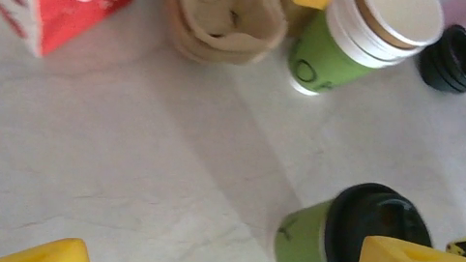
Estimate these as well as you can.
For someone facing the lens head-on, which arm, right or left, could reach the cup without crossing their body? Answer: Left
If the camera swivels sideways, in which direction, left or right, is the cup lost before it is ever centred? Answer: Left
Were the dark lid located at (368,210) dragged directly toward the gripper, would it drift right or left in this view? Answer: Left
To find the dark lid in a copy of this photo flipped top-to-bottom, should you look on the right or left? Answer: Right
